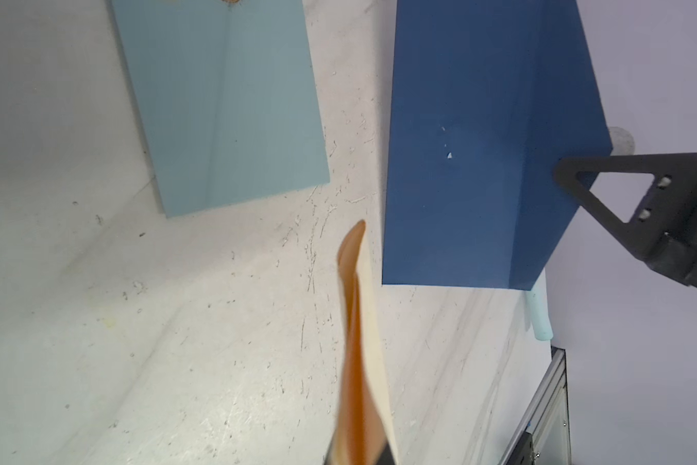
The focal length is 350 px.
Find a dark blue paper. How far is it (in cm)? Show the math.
Position in the image: (495, 101)
Edges: (390, 129), (609, 139)
Span in pixels = sqrt((609 - 390)**2 + (139 - 129)**2) = 219 px
Actual span ~ 15.7 cm
Distance from the camera = focal length * actual span / span in pixels = 350 * 15.7 / 219 = 25.1 cm
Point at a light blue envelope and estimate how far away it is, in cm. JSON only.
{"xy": [217, 57], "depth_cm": 18.8}
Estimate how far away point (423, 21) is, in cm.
26.4
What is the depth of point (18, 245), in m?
0.136
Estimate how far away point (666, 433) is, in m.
0.637
